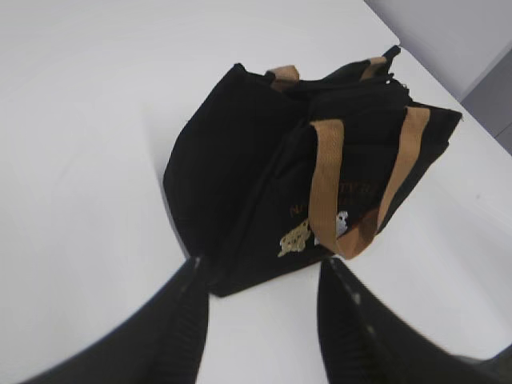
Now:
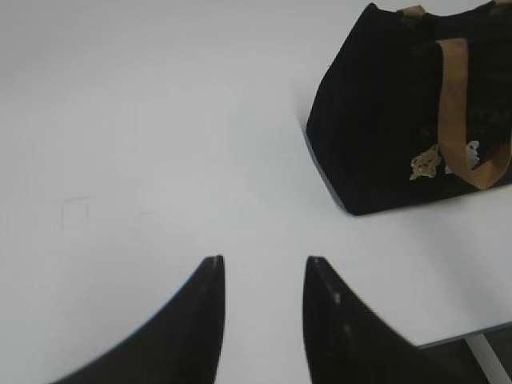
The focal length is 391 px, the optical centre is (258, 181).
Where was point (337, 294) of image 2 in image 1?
on the gripper
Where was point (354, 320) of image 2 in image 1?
on the gripper
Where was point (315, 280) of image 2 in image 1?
on the gripper
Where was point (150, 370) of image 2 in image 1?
on the gripper
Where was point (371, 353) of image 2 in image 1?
on the gripper
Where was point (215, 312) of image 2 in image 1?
on the gripper
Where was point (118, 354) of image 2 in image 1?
on the gripper
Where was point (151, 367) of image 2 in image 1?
on the gripper
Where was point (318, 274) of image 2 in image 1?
on the gripper
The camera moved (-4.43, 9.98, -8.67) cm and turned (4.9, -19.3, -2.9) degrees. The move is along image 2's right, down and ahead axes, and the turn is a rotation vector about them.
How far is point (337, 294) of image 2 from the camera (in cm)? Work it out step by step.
In image 1: it moves with the camera, so can't triangulate
Estimated depth: about 9.3 cm
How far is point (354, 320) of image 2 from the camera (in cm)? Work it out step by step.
In image 1: it moves with the camera, so can't triangulate
Estimated depth: about 8.2 cm
